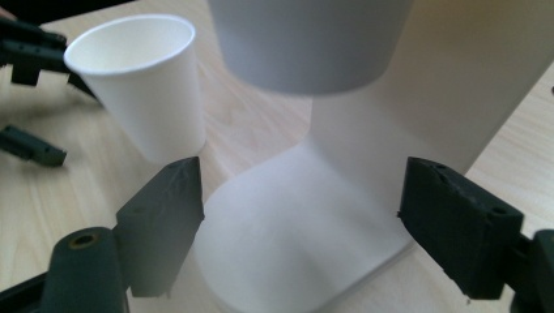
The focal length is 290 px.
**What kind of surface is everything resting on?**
A light wood-grain tabletop

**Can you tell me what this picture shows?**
A robot gripper's dark jaws are open in front of a pale, smooth stand with a rounded base and a grey part overhanging it, with a small white cup and some black objects nearby.

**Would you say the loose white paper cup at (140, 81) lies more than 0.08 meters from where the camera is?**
Yep

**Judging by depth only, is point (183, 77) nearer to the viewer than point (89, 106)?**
Yep

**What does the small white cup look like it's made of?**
It looks like it's made of paper.

